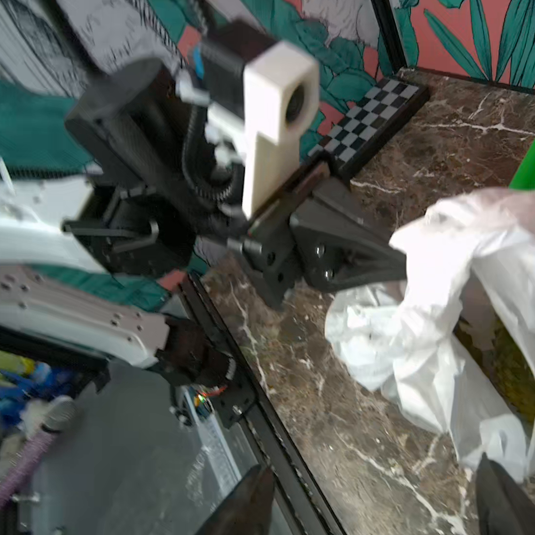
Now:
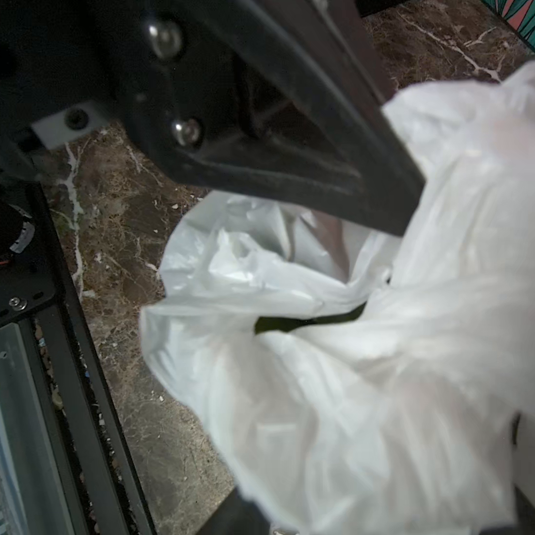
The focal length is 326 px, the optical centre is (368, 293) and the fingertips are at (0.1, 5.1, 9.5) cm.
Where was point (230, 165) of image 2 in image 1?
[345, 279]
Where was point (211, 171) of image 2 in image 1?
[339, 285]
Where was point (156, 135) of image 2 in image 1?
[319, 280]
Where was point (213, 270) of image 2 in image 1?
[349, 324]
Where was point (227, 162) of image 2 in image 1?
[344, 278]
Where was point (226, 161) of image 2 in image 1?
[344, 278]
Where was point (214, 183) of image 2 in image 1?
[342, 288]
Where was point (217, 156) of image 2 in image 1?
[340, 278]
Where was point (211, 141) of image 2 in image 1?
[337, 273]
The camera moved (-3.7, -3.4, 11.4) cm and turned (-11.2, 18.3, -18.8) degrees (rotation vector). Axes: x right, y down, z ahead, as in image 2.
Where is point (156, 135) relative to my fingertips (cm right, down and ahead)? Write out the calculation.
Same point in image 1: (319, 280)
Lens distortion: small
Corrected for the turn = (319, 280) rotated by (11.2, -18.3, 18.8) degrees = (220, 174)
Disparity in x = 220 − 156 = 64 px
Pixels from centre = 220 − 368 = -148 px
Depth = (focal length × move right − pixels from centre × move ahead) / disparity = (326 × (-3.7) − (-148) × 11.4) / 64 = (-1206.2 − (-1687.2)) / 64 = 481 / 64 = 7.5 cm
Right of the camera ≈ -4.9 cm
Down from the camera ≈ -3.4 cm
From the fingertips = (right, down, depth) − fingertips = (-4.9, -3.4, 7.5) − (0.1, 5.1, 9.5) = (-5.0, -8.5, -2.0) cm
Would closing now pinch that exact spot? no
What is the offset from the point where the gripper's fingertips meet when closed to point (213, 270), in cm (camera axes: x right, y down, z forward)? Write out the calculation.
Same point in image 1: (349, 324)
Lens distortion: small, but non-square pixels can throw off triangulation
Depth ≈ 9.5 cm
Right of the camera = (x − centre x) × depth / focal length = (213 − 368) × 9.5 / 326 = -4.5 cm
Down from the camera = (y − centre y) × depth / focal length = (270 − 293) × 9.5 / 326 = -0.7 cm
From the fingertips = (right, down, depth) − fingertips = (-4.5, -0.7, 9.5) − (0.1, 5.1, 9.5) = (-4.6, -5.8, 0.0) cm
Would closing now pinch that exact spot? no
